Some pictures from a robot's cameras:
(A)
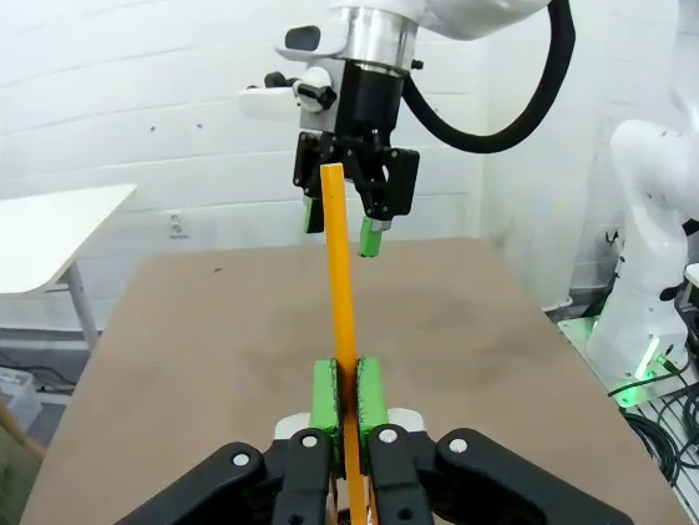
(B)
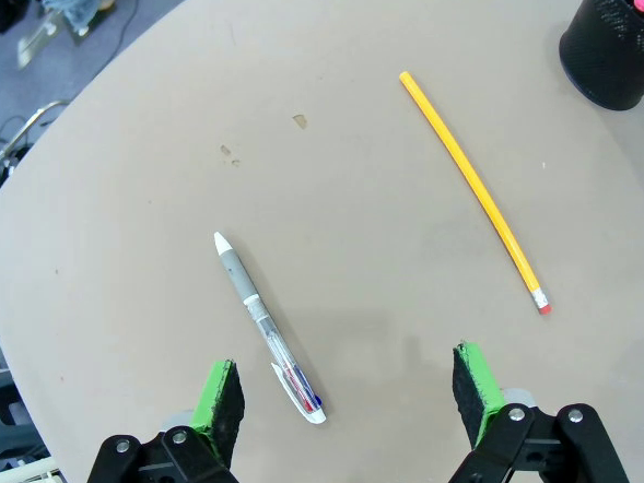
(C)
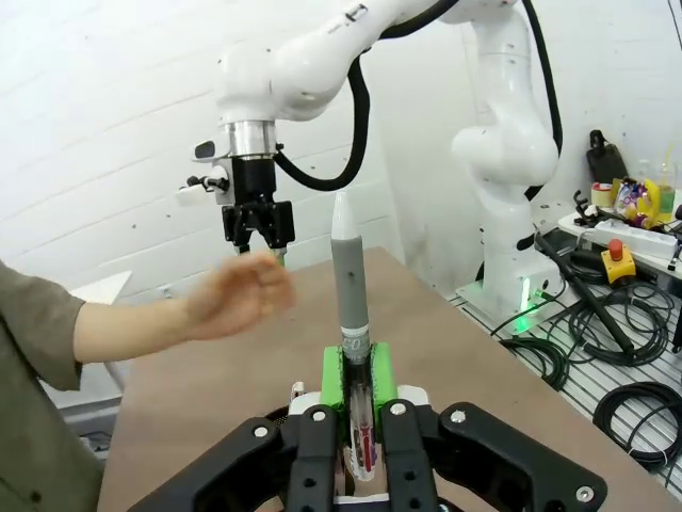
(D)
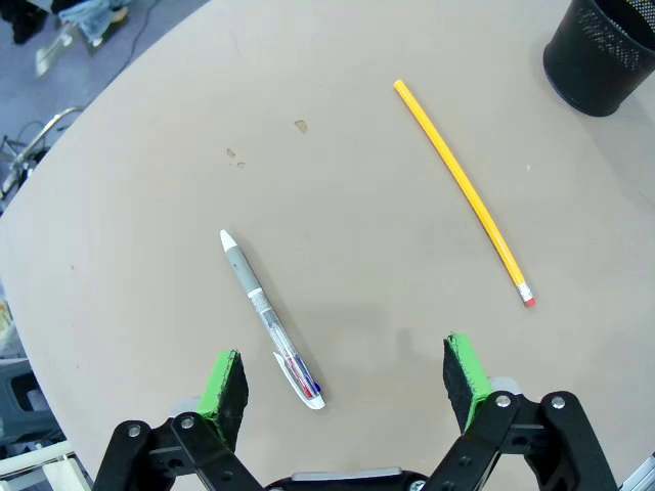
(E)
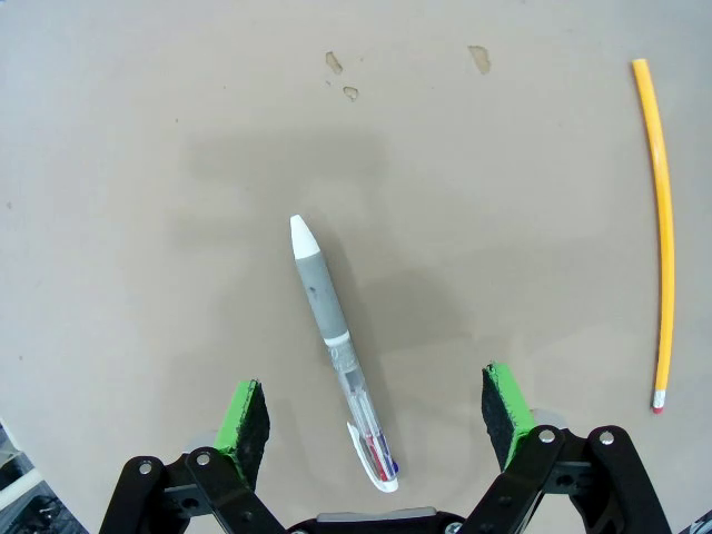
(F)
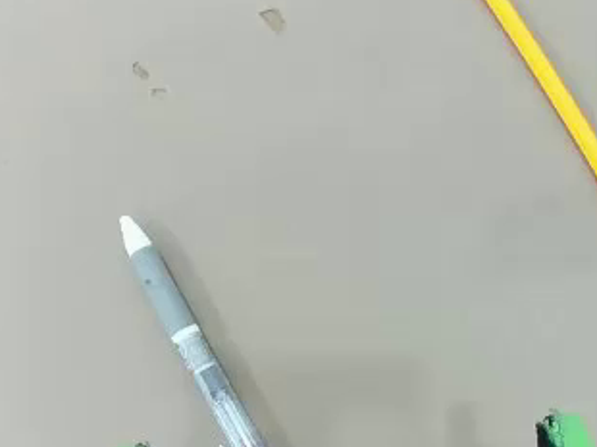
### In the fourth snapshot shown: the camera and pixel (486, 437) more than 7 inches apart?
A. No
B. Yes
A

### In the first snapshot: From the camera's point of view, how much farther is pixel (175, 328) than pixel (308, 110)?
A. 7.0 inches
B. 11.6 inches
A

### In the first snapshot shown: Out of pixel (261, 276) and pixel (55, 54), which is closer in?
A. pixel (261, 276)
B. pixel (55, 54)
A

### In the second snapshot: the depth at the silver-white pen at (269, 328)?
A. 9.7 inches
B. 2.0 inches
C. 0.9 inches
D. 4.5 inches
A

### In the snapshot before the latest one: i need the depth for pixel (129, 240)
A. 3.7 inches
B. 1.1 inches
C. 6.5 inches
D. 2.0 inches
C

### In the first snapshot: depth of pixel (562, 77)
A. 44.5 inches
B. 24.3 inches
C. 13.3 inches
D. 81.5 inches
C

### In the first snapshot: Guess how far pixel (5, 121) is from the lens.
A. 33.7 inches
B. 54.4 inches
B

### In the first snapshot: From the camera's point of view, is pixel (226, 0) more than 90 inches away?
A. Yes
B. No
B

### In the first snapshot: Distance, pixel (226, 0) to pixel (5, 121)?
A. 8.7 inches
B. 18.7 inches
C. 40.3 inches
C

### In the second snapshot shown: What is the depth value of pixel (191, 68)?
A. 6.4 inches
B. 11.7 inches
B

